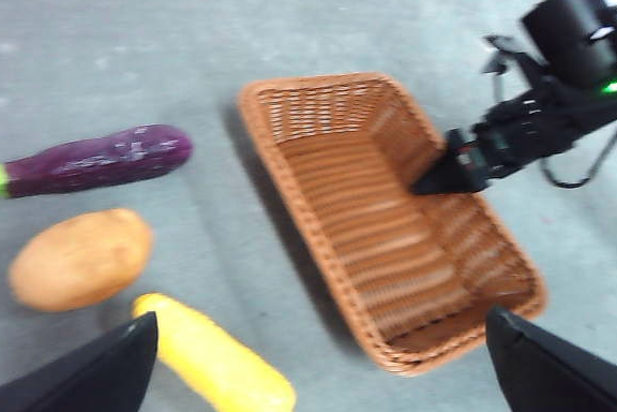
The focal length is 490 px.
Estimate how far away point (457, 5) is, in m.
0.832
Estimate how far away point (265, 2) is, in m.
0.646
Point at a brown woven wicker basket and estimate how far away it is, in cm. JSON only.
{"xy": [415, 267], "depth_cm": 47.6}
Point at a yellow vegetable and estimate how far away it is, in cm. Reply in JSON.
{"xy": [250, 394], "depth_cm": 31.8}
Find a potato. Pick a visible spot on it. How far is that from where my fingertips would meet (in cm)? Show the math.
Where the fingertips would meet: at (323, 324), depth ≈ 13.3 cm
Potato: at (88, 256), depth ≈ 32.1 cm
Ahead = object depth - fingertip depth = 32.1 - 13.3 = 18.8 cm
Right of the fingertips ≈ -15.5 cm
Down from the fingertips ≈ -0.7 cm
Total distance = sqrt(ahead^2 + right^2 + down^2) = sqrt(18.8^2 + (-15.5)^2 + (-0.7)^2) = 24.4 cm
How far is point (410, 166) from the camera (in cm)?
52.5
